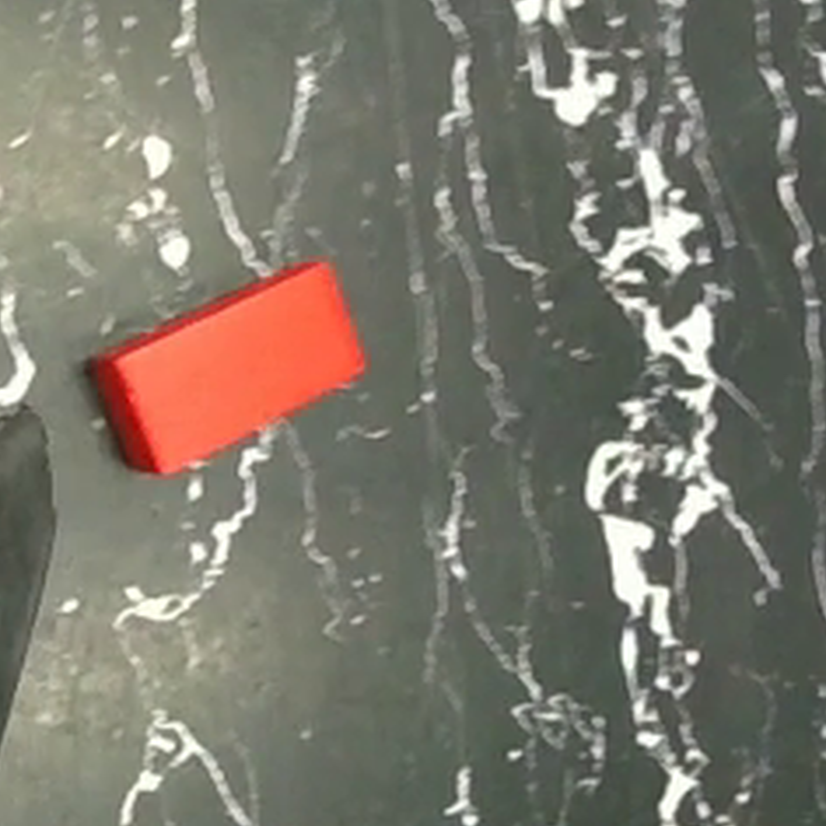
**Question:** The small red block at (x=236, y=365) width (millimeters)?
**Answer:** 30 millimeters.

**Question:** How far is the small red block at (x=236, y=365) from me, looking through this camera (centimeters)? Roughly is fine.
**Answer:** 31 centimeters.

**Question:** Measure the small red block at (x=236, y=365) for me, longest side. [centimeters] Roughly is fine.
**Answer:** 6 centimeters.

